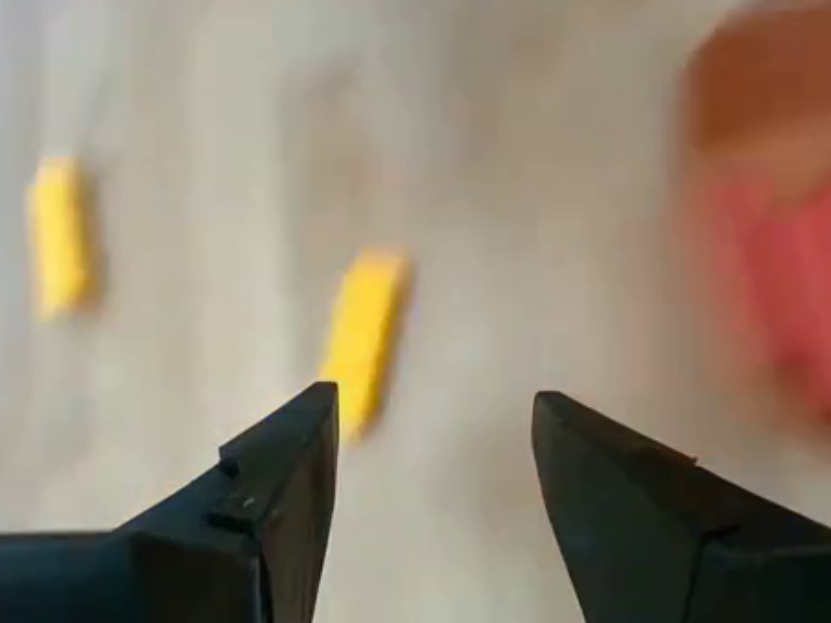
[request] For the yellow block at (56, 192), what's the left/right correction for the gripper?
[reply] left 19 cm
